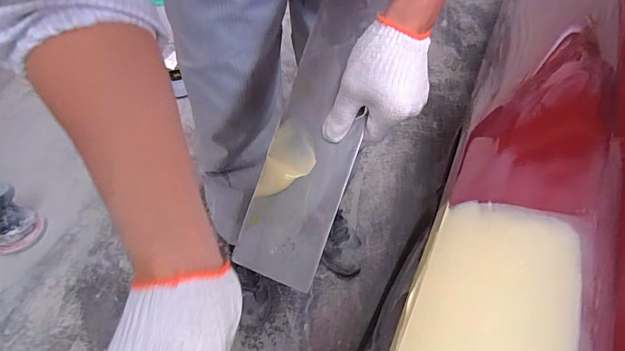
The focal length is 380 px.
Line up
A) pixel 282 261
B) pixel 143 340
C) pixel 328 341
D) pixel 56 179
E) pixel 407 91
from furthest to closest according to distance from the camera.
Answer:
pixel 56 179 → pixel 328 341 → pixel 282 261 → pixel 407 91 → pixel 143 340

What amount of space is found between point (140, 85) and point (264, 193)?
0.661ft

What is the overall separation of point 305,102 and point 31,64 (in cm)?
25.9

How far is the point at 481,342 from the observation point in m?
0.207

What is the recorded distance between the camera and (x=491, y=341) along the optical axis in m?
0.204

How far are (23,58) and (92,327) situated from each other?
0.853 meters

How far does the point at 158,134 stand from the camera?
26.0 cm

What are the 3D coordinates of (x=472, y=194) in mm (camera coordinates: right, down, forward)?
(114, 13, 272)

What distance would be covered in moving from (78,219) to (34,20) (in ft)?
3.343

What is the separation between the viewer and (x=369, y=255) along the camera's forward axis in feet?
3.419

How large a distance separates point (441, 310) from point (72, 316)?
98.0cm

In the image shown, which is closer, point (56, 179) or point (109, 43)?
point (109, 43)

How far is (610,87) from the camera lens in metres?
0.295

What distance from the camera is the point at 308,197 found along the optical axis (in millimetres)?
426

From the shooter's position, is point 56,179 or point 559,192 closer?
point 559,192

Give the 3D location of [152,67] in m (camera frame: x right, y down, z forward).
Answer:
(-0.118, -0.079, 0.278)

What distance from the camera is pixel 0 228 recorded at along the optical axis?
0.959m

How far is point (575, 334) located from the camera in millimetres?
179

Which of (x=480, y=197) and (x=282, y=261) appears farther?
(x=282, y=261)

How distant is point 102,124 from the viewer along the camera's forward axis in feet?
0.805

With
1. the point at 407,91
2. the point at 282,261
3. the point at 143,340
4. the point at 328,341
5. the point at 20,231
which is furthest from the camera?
the point at 20,231

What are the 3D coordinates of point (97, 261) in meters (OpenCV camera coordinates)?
(-0.568, 0.226, 0.997)

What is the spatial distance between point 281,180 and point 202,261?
207 mm
